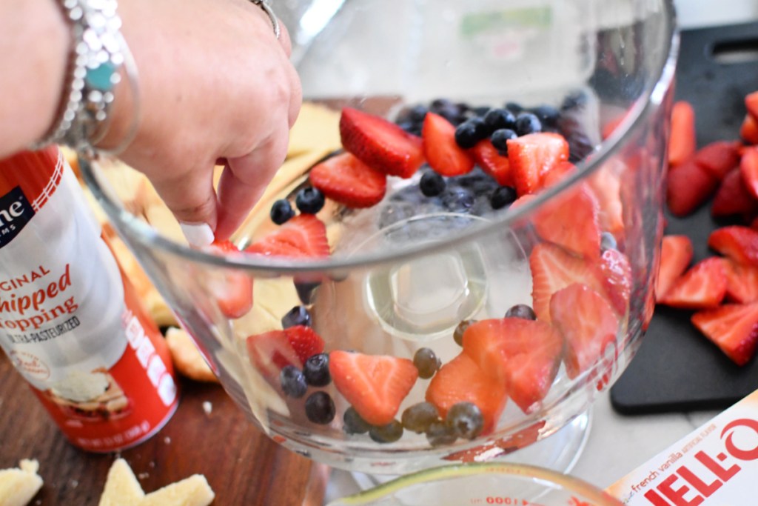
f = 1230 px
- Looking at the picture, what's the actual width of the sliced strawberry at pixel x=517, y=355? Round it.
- roughly 3 cm
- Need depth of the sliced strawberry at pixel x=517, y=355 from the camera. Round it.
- Roughly 45 cm from the viewpoint.
